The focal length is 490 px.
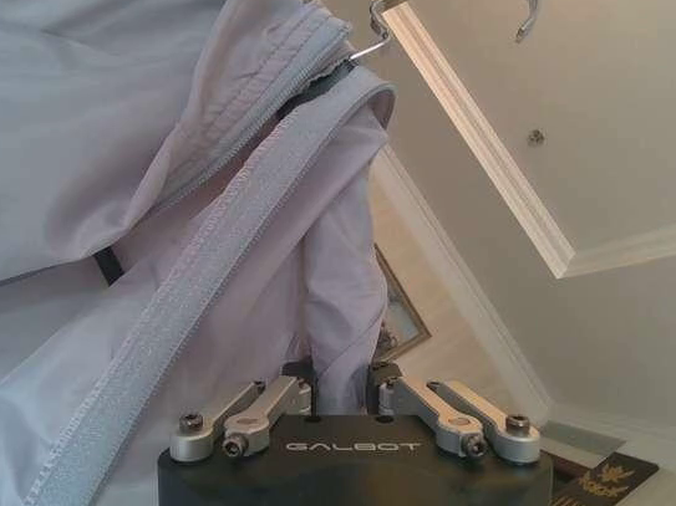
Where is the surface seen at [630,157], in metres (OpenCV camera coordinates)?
(1.245, -0.409, 2.130)

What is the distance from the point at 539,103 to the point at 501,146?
1.401 feet

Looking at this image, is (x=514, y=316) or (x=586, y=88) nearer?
(x=586, y=88)

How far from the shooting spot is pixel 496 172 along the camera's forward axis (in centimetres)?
286.4

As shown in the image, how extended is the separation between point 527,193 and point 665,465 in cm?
154.8

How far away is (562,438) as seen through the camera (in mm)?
3264

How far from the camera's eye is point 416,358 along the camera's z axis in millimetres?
3618

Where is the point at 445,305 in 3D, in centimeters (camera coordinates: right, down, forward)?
(80.7, 39.7, 372.7)

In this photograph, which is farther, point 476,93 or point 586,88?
point 476,93

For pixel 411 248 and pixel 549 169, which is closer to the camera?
pixel 549 169

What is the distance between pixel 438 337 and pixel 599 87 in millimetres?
2099

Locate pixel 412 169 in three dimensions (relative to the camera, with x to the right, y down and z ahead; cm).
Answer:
(55.5, -62.4, 368.7)

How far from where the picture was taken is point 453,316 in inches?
146.52

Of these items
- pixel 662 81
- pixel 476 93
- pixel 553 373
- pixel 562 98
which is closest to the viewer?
pixel 662 81

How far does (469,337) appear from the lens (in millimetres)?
3712

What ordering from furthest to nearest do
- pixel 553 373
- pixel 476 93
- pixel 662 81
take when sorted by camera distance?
1. pixel 553 373
2. pixel 476 93
3. pixel 662 81

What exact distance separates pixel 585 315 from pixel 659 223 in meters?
0.767

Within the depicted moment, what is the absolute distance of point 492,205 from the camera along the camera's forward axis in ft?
9.900

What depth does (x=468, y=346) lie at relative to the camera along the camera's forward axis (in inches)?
145.61

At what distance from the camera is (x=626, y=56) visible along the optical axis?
1915 mm

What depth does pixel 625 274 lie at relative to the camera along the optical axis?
2340 millimetres

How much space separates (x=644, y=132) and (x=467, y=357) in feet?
6.935

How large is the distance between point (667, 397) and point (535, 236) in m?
1.043
